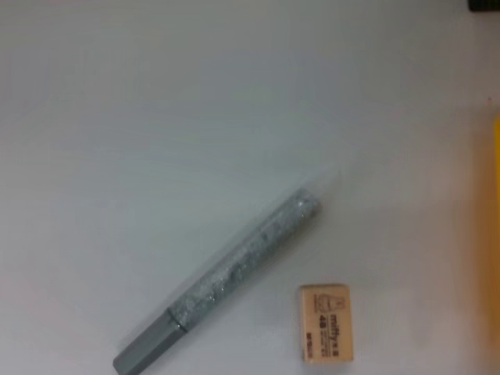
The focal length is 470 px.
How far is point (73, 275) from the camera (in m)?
0.211
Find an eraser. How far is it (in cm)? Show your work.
Pixel: (325, 304)
Endpoints: (302, 325), (351, 323)
Size in pixels = √((351 - 302)² + (325 - 323)²) = 49 px
Real size ≈ 2.2 cm
Distance = focal length × real size / size in pixels = 470 × 2.2 / 49 = 21.1 cm
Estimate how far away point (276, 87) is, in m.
0.224
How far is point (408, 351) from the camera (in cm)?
21.7
